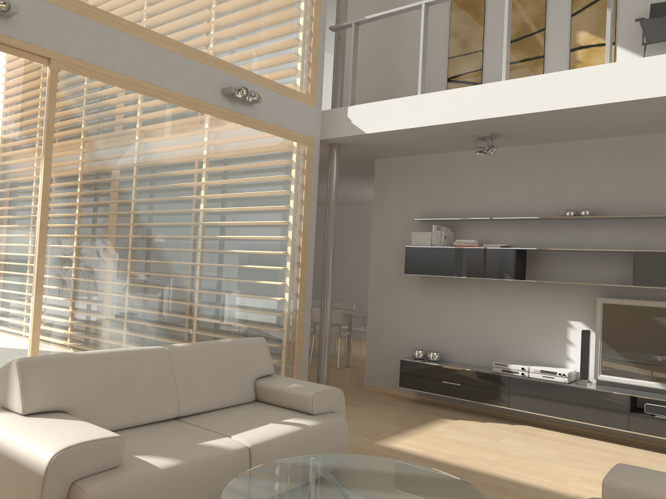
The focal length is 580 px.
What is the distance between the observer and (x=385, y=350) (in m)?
6.60

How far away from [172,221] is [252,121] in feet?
4.10

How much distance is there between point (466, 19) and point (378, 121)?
1.76 m

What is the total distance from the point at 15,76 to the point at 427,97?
10.7 feet

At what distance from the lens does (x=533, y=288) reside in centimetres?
561

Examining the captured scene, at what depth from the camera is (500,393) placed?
5.45 meters

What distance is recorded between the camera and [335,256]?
11.9 m

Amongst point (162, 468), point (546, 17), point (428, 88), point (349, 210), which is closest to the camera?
point (162, 468)

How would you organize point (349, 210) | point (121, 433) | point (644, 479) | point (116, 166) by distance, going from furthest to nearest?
point (349, 210) > point (116, 166) > point (121, 433) > point (644, 479)

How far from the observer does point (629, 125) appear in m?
4.82

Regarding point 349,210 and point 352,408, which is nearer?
point 352,408

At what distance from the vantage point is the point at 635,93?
13.6 feet

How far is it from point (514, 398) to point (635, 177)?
2273mm

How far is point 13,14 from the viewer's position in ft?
11.4

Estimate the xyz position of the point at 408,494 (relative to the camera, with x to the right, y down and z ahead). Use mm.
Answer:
(342, 1109, 2605)

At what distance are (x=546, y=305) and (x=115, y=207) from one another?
3.95 m

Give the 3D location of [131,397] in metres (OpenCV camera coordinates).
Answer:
(-1.13, 0.83, 3.24)

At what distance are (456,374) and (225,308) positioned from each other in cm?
239

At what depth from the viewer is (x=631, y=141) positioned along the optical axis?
16.9 ft

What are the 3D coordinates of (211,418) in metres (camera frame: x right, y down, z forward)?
(-0.74, 1.03, 3.52)

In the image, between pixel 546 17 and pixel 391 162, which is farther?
pixel 391 162

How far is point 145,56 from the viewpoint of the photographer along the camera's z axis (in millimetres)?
4303

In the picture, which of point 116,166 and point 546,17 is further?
point 546,17
